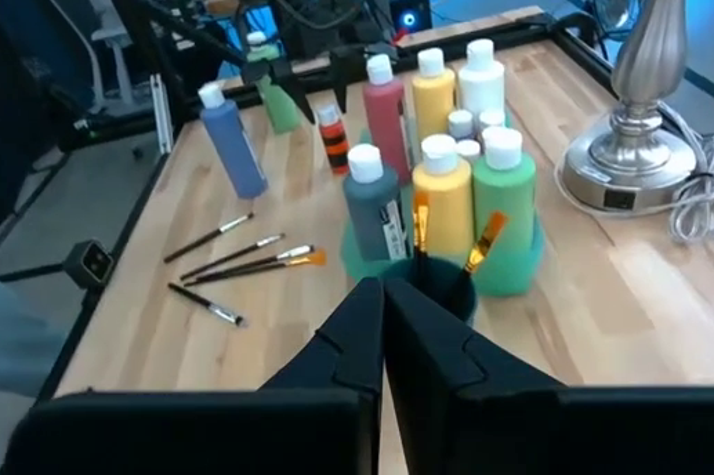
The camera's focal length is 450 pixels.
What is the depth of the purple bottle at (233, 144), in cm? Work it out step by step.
Real size ≈ 16.9 cm
Edge pixels: (205, 84), (257, 195)
Size in the image = √((257 - 205)² + (195 - 84)²) = 123 px
Depth = focal length × real size / size in the image = 450 × 16.9 / 123 = 61.8 cm
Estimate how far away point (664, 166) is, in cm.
46.0
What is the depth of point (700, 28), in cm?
242.3
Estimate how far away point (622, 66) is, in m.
0.432
